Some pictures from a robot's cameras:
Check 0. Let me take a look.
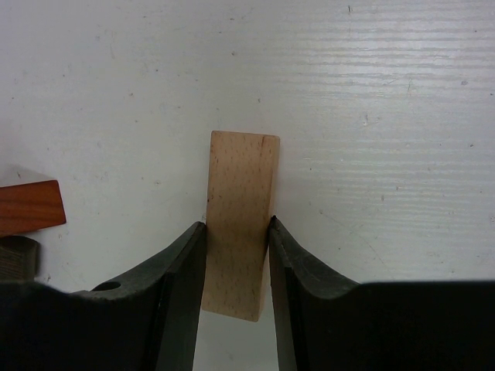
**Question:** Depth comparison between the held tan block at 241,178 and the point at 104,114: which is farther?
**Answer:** point at 104,114

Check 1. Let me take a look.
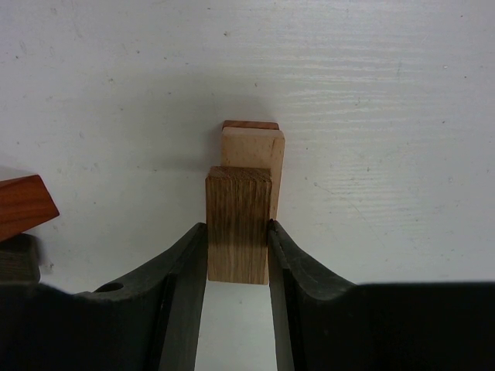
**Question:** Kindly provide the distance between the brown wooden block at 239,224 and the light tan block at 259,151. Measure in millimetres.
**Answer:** 35

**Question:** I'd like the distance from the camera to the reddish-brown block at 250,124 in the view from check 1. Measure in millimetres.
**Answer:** 160

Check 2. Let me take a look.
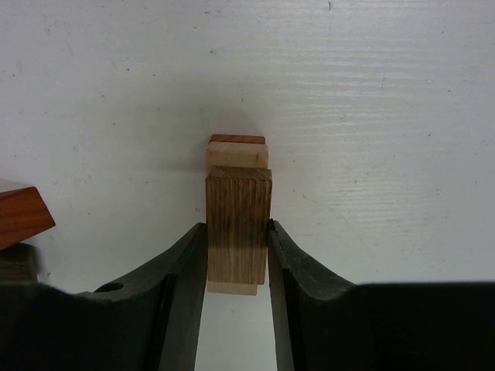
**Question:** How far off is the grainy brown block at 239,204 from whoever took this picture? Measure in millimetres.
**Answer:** 136

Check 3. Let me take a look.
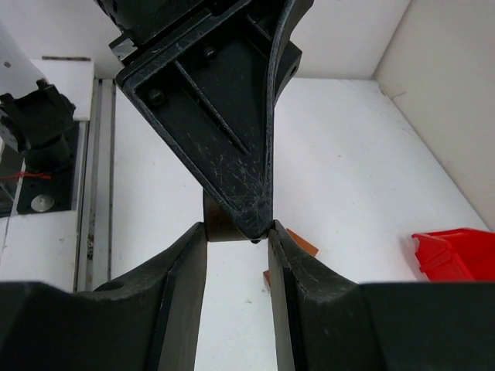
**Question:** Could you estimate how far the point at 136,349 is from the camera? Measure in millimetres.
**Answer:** 60

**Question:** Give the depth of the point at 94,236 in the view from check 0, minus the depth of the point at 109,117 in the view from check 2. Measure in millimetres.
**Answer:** 29

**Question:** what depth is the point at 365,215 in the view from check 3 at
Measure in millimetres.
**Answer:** 563

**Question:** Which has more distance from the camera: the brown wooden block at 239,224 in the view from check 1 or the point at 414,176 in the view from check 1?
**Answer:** point at 414,176 in the view from check 1

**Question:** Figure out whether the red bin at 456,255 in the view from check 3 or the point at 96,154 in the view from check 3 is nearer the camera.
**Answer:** red bin at 456,255 in the view from check 3

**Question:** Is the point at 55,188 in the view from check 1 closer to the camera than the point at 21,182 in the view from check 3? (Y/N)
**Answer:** Y

